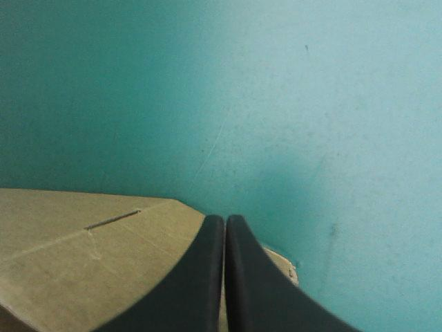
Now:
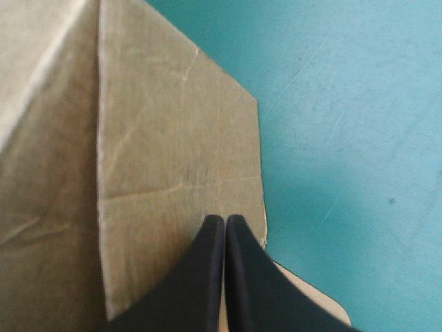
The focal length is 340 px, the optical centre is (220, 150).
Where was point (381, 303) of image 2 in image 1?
out of view
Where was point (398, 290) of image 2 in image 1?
out of view
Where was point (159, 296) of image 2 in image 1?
on the gripper
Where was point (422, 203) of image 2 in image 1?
[321, 262]
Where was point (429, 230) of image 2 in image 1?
[331, 285]
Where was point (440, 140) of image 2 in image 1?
[325, 207]
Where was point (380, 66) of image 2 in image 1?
[268, 150]
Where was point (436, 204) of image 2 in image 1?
[333, 262]
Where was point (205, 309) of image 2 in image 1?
on the gripper
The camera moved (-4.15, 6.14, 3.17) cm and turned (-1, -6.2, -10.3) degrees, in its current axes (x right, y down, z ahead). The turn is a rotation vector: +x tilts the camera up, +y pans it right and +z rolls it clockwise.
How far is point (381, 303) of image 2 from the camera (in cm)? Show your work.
In image 1: out of view, so can't triangulate
Estimated depth ≈ 22.4 cm
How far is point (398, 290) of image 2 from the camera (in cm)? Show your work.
In image 1: out of view, so can't triangulate
Estimated depth ≈ 22.2 cm
